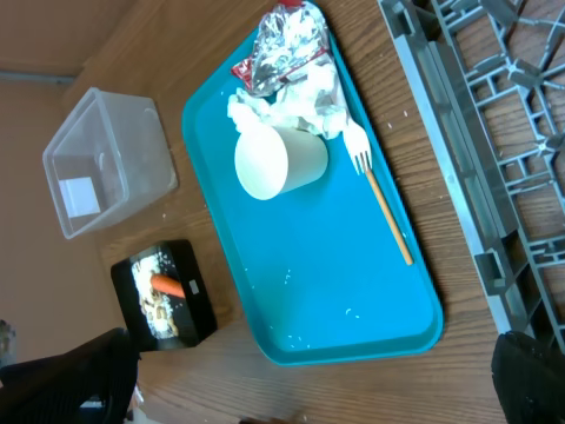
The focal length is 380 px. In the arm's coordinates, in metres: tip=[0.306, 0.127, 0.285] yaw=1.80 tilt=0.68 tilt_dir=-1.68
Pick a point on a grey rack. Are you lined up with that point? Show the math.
Grey rack: pixel (489, 178)
Going straight down, the gripper lands at: (523, 195)
Error right in the picture ≈ -0.020 m
Error up in the picture ≈ 0.016 m
Picture right, in the arm's axes = (cos(yaw), sin(yaw)) = (cos(1.80), sin(1.80)) = (-0.227, 0.974)
Picture up, in the arm's axes = (-sin(yaw), cos(yaw)) = (-0.974, -0.227)
Move = error right · picture right + error up · picture up = -0.020 · (-0.227, 0.974) + 0.016 · (-0.974, -0.227) = (-0.011, -0.023) m
Goal = tip + move = (0.306, 0.127) + (-0.011, -0.023) = (0.295, 0.104) m
Length of the move = √((-0.011)² + (-0.023)²) = 0.025 m
Lined up (within 0.02 m)? 0.025 ≥ 0.02, so no
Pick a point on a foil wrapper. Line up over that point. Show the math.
Foil wrapper: pixel (292, 30)
Going straight down, the gripper lands at: (523, 195)
Error right in the picture ≈ -0.228 m
Error up in the picture ≈ 0.154 m
Picture right, in the arm's axes = (cos(yaw), sin(yaw)) = (cos(1.80), sin(1.80)) = (-0.227, 0.974)
Picture up, in the arm's axes = (-sin(yaw), cos(yaw)) = (-0.974, -0.227)
Move = error right · picture right + error up · picture up = -0.228 · (-0.227, 0.974) + 0.154 · (-0.974, -0.227) = (-0.098, -0.257) m
Goal = tip + move = (0.306, 0.127) + (-0.098, -0.257) = (0.208, -0.130) m
Length of the move = √((-0.098)² + (-0.257)²) = 0.275 m
Lined up to begin with (within 0.02 m)? 0.275 ≥ 0.02, so no
